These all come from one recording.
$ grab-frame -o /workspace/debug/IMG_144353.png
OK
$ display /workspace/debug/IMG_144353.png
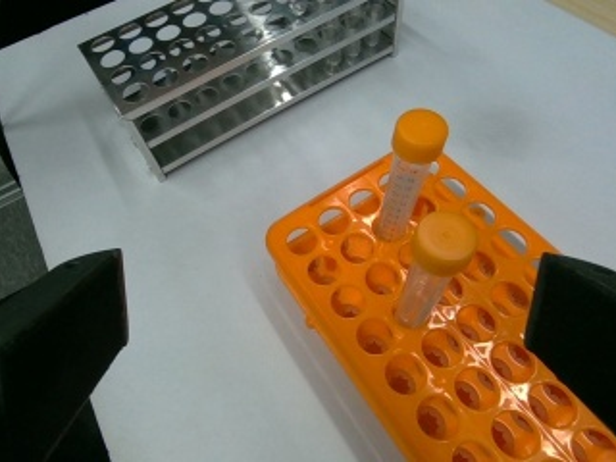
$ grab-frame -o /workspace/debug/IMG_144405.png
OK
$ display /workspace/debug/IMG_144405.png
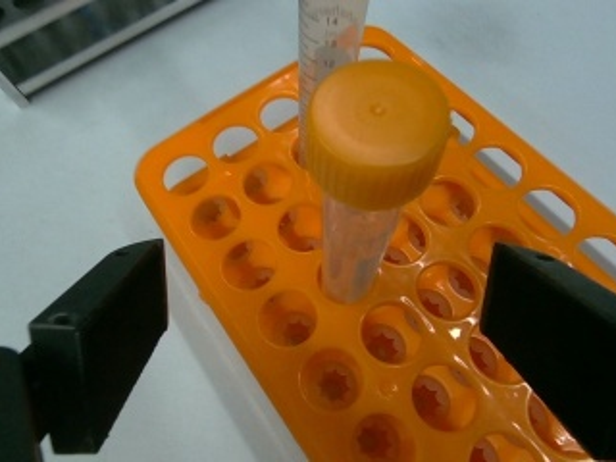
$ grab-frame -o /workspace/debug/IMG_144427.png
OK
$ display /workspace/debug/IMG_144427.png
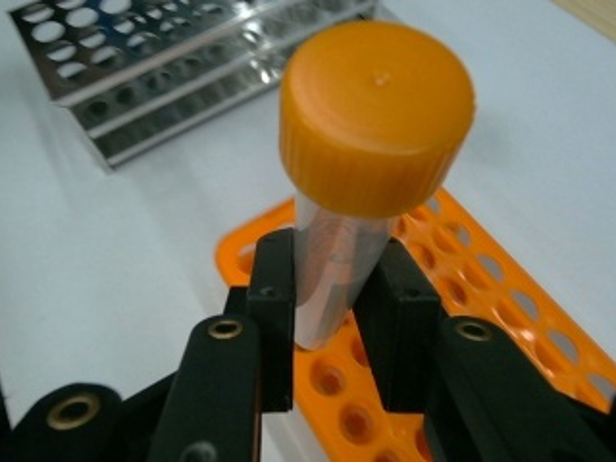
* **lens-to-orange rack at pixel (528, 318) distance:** 19.6 centimeters.
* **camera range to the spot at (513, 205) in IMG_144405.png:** 14.5 centimeters.
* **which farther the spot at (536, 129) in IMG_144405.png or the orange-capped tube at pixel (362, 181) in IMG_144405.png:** The spot at (536, 129) in IMG_144405.png.
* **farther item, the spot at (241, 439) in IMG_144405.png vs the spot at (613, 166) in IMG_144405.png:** The spot at (613, 166) in IMG_144405.png.
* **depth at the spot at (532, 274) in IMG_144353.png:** 22.2 centimeters.
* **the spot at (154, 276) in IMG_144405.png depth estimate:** 8.7 centimeters.
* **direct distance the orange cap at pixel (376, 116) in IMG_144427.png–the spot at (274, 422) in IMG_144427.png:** 20.9 centimeters.
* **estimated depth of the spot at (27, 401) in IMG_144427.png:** 22.4 centimeters.
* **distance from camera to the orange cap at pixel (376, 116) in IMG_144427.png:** 4.6 centimeters.
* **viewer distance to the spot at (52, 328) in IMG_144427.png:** 24.3 centimeters.
